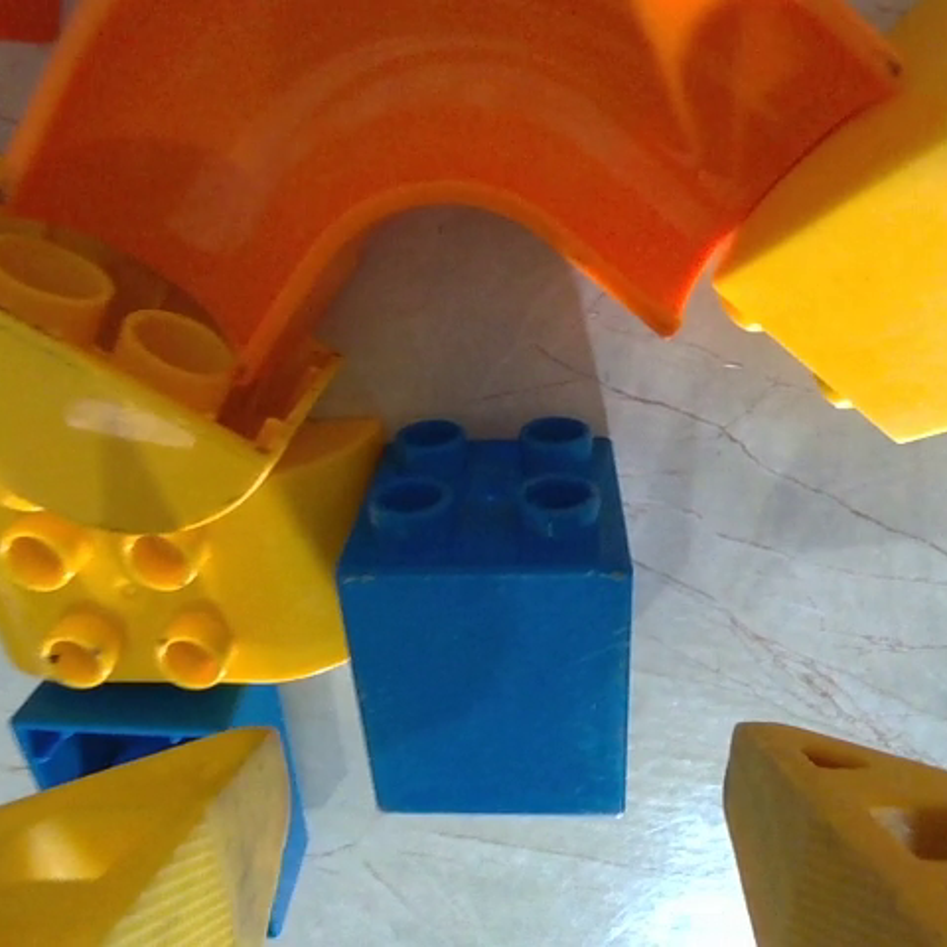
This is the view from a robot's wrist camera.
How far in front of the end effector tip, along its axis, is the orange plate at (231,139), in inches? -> 0.7
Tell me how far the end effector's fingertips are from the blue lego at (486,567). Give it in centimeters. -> 2.8
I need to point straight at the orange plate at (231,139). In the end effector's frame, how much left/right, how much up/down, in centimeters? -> left: 2.8, then up: 6.9
